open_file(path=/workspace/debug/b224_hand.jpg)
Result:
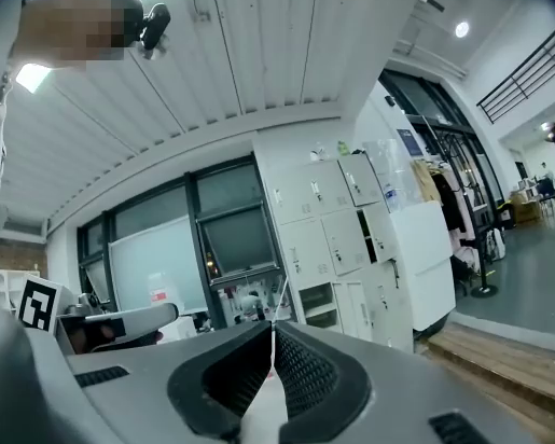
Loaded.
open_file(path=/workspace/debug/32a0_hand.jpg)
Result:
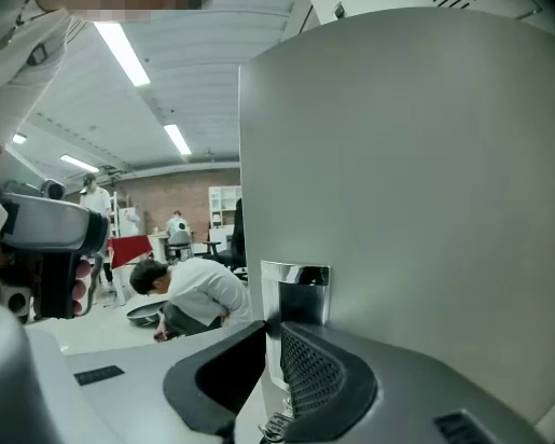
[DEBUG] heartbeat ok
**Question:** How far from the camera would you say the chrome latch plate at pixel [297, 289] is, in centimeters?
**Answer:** 10 centimeters

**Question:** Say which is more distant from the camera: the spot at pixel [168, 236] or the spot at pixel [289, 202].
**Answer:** The spot at pixel [168, 236]

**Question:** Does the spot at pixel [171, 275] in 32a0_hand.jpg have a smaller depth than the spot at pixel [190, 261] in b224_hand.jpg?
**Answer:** Yes

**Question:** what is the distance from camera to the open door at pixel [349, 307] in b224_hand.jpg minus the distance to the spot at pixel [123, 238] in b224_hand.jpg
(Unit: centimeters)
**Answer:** -94 centimeters

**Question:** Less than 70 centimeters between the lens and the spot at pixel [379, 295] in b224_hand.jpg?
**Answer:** No

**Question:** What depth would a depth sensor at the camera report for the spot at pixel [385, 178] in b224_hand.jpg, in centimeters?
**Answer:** 123 centimeters

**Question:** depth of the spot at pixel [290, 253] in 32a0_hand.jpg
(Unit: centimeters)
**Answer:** 11 centimeters

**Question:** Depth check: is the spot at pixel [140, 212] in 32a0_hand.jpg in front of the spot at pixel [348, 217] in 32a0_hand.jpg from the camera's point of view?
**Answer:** No

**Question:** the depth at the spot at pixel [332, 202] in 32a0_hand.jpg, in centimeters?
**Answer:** 9 centimeters

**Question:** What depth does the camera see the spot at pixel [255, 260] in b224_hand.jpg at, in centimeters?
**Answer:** 192 centimeters

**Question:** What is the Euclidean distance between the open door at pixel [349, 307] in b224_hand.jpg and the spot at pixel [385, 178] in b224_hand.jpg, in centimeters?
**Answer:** 107 centimeters

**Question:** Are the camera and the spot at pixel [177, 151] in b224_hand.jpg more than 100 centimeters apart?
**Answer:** Yes

